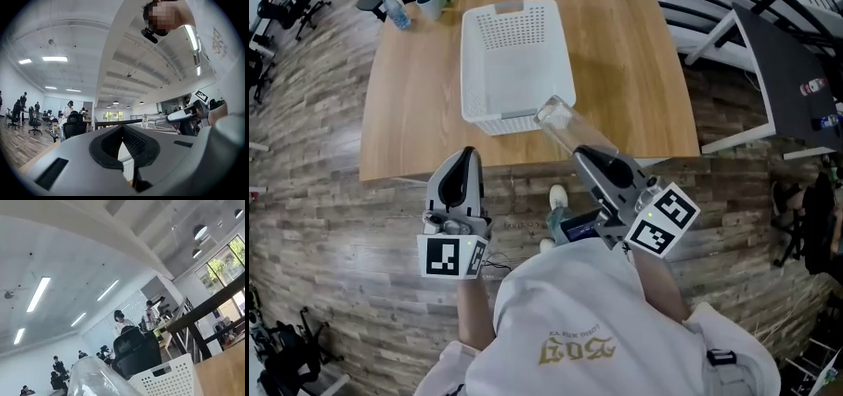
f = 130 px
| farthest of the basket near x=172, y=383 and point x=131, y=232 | Point x=131, y=232. |
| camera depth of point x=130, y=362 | 1.13 metres. |
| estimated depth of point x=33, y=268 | 2.82 metres. |
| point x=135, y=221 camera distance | 4.22 metres. |
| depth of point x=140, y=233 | 4.47 metres. |
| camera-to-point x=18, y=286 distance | 2.82 metres. |
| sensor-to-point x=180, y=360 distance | 0.48 metres. |
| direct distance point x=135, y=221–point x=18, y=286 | 4.00 metres. |
